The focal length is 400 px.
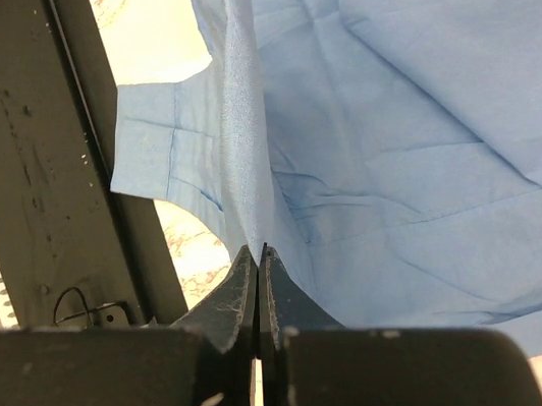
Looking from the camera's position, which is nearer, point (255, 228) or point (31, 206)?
point (255, 228)

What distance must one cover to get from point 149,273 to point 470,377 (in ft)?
1.137

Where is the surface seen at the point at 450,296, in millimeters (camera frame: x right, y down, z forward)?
(151, 78, 334)

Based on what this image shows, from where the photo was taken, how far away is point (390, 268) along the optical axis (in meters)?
0.337

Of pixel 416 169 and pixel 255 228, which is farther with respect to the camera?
pixel 416 169

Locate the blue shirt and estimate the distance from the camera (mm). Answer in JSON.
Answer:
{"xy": [347, 151], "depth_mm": 334}

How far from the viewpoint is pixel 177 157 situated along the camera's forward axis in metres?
0.339

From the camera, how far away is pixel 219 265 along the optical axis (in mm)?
346

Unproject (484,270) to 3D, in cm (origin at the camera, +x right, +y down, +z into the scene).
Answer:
(17.6, 5.5, 32.9)

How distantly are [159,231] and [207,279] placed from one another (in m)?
0.059

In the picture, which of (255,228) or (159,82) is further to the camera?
(159,82)

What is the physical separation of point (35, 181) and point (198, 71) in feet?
0.565

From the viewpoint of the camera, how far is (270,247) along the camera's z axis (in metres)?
0.143

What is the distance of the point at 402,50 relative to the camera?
32.7 cm

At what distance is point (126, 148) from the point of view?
343 millimetres

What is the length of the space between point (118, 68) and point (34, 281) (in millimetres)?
202

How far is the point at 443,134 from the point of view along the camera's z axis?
0.331 metres

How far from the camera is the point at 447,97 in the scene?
32.7 centimetres
